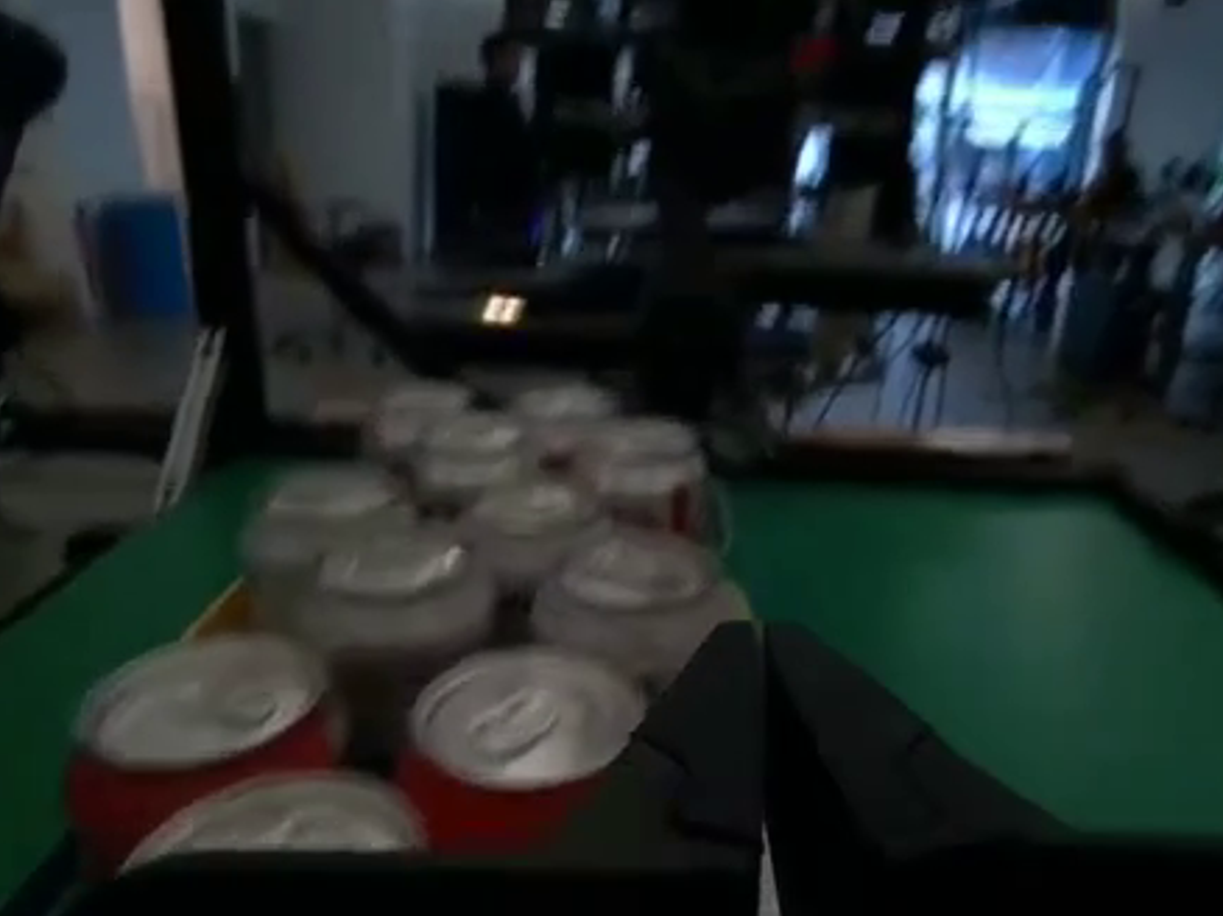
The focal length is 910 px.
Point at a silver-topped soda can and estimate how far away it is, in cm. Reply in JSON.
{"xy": [635, 599], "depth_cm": 27.6}
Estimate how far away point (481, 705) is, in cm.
21.7
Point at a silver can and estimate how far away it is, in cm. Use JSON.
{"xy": [319, 814], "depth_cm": 17.8}
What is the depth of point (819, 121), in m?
0.47
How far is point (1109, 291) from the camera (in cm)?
383.3
